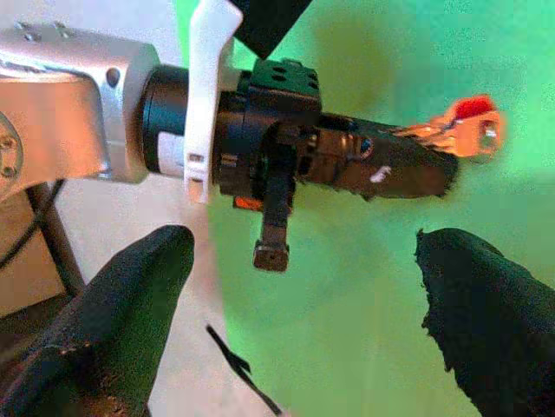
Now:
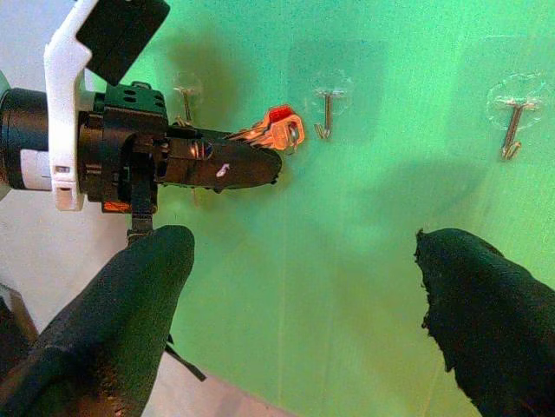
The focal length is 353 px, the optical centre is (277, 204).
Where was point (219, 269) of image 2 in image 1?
[310, 307]
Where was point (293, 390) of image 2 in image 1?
out of view
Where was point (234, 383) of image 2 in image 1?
out of view
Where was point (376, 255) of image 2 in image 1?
hidden
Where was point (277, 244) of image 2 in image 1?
[380, 287]
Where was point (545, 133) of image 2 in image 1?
out of view
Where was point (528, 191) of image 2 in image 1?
out of view
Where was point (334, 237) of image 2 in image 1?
hidden
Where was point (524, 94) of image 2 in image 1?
out of view
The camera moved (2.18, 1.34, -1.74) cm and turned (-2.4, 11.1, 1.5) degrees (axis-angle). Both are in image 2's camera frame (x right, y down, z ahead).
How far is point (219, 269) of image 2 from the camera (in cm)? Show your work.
Match in image 1: (310, 307)
Lens distortion: small
Without the rotation = (310, 307) rotated by (2.4, -11.1, -1.5) degrees = (244, 291)
Shift in x = 244 − 219 = 25 px
Pixels from centre = 244 − 277 = -33 px
Depth = (focal length × move right − pixels from centre × move ahead) / shift = (353 × 2.18 − (-33) × (-1.74)) / 25 = (769.54 − 57.42) / 25 = 712.12 / 25 = 28.5 cm
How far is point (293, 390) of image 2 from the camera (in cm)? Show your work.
Match in image 1: out of view, so can't triangulate
Depth ≈ 30.2 cm
